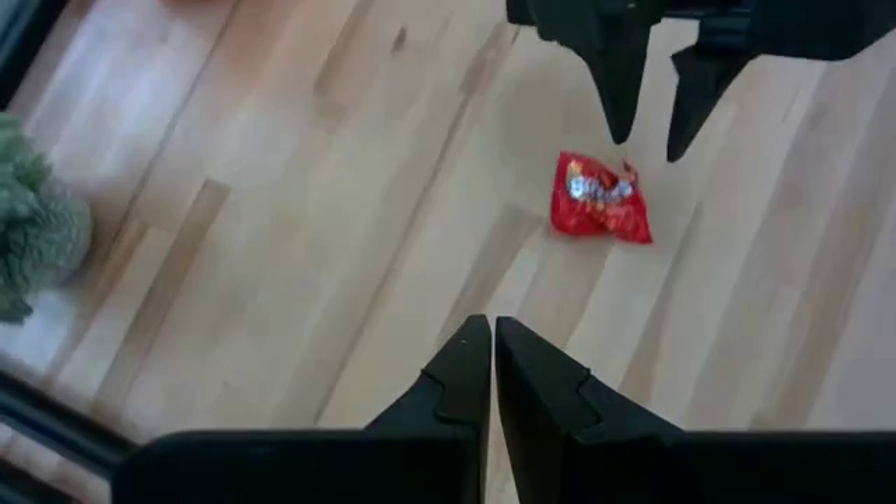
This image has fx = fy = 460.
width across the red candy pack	2.5 inches.
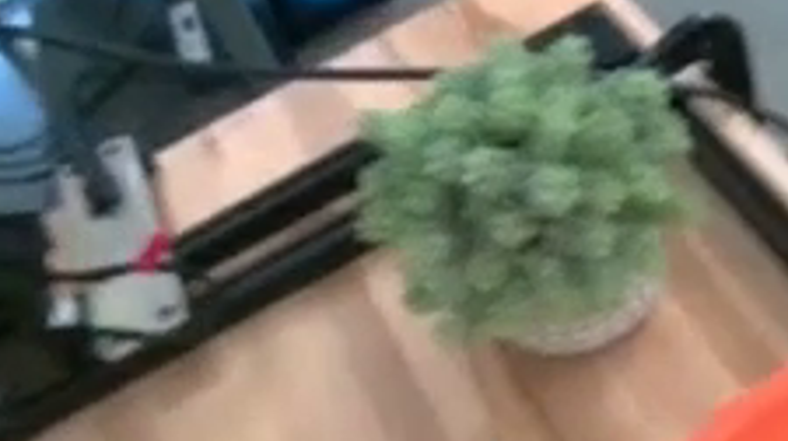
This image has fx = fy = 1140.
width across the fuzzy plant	5.6 inches.
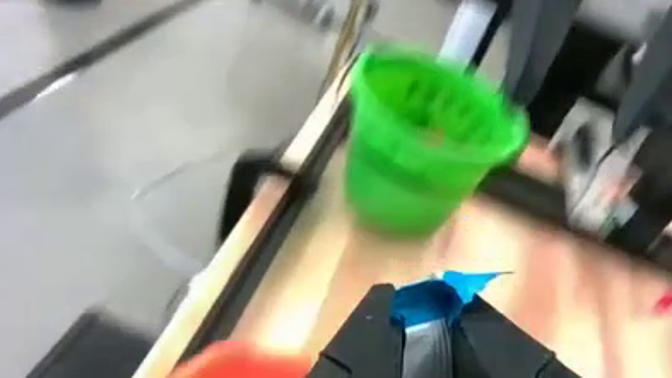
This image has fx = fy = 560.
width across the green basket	5.8 inches.
